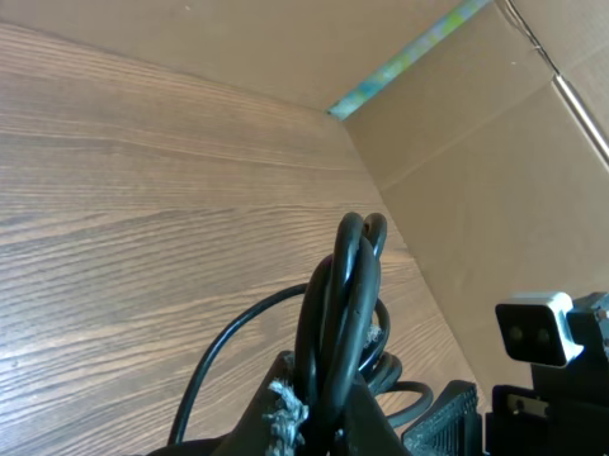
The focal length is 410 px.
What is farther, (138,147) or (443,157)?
(443,157)

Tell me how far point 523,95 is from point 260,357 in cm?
70.3

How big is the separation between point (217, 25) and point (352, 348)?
0.65 meters

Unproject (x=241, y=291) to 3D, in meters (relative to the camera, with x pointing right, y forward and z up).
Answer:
(-0.081, 0.539, -0.083)

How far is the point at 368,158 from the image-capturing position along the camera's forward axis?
1.01m

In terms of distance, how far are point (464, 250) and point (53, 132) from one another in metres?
0.77

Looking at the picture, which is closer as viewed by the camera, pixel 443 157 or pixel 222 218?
pixel 222 218

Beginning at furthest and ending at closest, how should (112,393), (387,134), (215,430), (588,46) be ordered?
(387,134)
(588,46)
(215,430)
(112,393)

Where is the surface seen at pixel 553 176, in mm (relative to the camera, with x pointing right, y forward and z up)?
(481, 769, 99)

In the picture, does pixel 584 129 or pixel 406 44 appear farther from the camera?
pixel 406 44

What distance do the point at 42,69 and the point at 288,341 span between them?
44.6 cm

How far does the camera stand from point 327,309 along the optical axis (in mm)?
89

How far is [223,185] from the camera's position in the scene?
61.6 centimetres

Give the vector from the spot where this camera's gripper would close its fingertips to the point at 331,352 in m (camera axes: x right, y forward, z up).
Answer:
(0.002, -0.010, 0.008)

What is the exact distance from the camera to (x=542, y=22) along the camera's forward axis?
76.3 centimetres

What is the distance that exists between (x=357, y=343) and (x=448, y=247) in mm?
879

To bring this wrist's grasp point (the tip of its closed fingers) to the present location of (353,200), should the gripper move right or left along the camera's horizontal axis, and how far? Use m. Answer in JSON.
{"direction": "right", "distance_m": 0.102}

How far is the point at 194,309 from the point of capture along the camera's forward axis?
1.566 feet

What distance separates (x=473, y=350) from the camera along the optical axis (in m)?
0.89

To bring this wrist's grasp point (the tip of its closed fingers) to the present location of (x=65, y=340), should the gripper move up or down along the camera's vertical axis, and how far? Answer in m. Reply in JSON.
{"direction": "down", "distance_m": 0.065}

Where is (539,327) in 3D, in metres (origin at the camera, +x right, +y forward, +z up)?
(0.146, 0.248, -0.062)

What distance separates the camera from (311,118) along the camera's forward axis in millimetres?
930

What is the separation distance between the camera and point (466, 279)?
0.89 meters

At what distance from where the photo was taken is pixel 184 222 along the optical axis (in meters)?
0.53

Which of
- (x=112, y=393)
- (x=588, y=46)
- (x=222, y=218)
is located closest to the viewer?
(x=112, y=393)

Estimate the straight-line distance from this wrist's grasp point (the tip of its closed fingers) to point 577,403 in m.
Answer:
0.22

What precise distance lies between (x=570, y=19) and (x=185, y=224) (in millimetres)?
776
